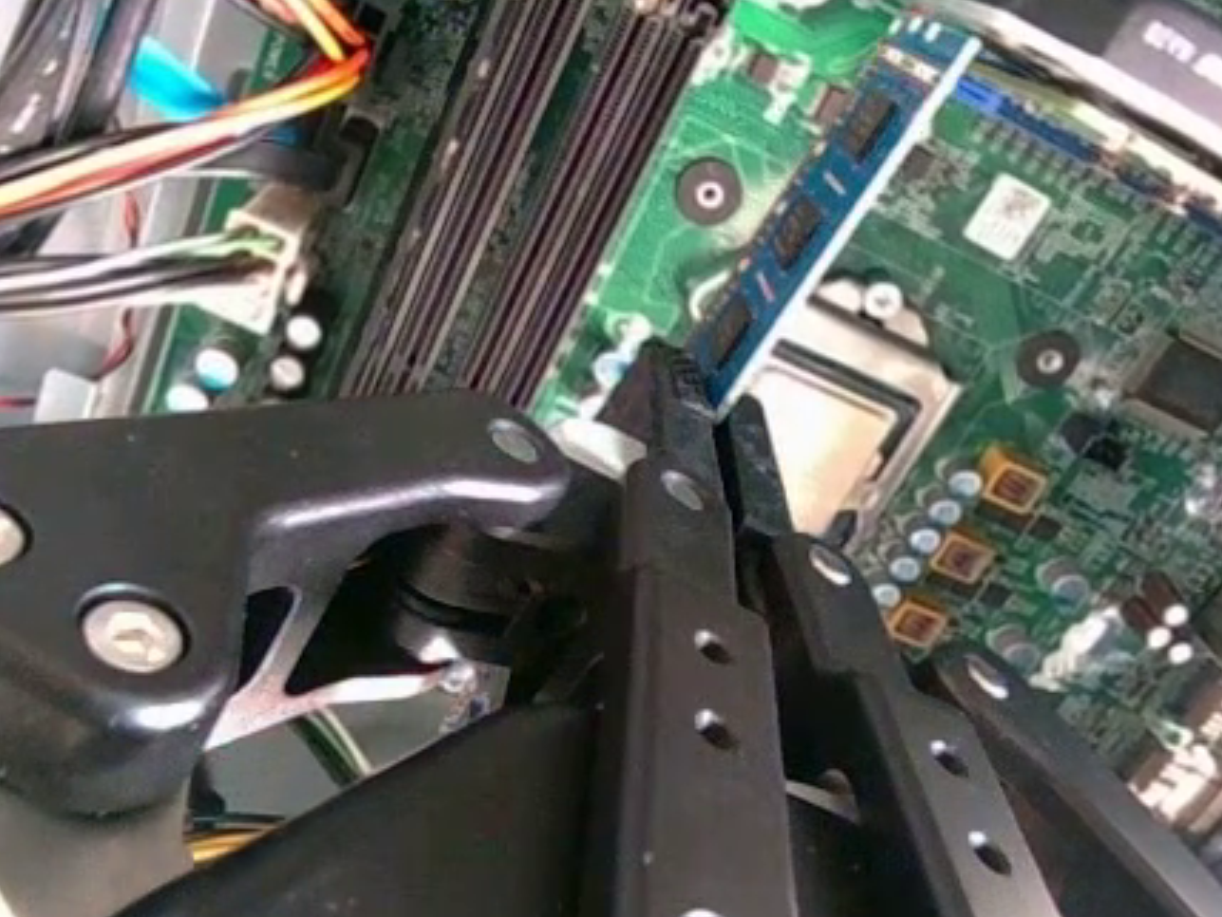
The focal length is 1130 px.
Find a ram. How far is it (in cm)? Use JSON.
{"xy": [833, 200], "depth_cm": 15.3}
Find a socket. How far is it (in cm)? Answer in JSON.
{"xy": [833, 411], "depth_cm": 21.8}
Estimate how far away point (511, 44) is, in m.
0.179
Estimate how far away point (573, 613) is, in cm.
11.8
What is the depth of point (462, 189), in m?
0.194
